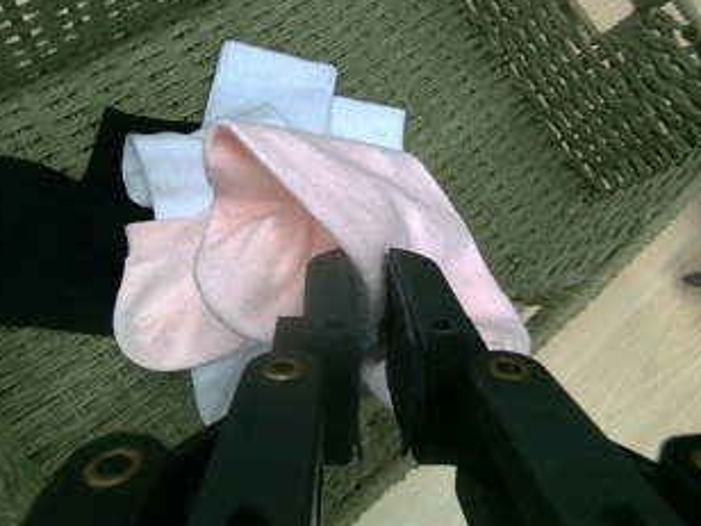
Tell me the distance from the viewpoint to the spot at (444, 33). I need it in millimetres. 344 millimetres.
Estimate depth: the white sock at pixel (276, 89). I need it in millimetres. 284 millimetres.
I want the one farther from the camera, the basket at pixel (579, 158) or the black sock at pixel (21, 253). The basket.
In this picture, how far from the camera is the spot at (567, 329)? I need it in millimetres. 340 millimetres.
Quick one: the spot at (588, 196) or the spot at (117, 85), which is farther out from the camera? The spot at (588, 196).
